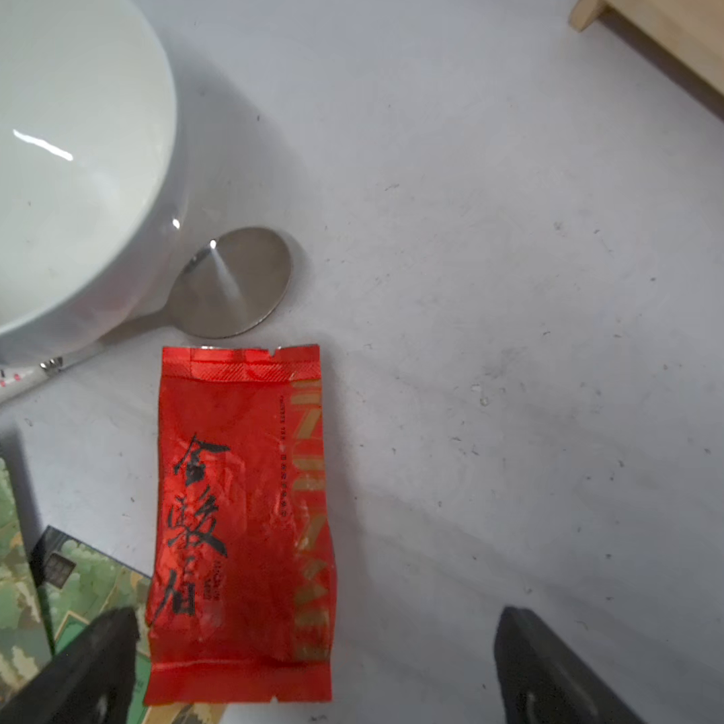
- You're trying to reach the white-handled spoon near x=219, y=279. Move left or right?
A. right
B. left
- B
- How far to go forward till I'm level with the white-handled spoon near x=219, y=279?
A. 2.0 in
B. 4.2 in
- B
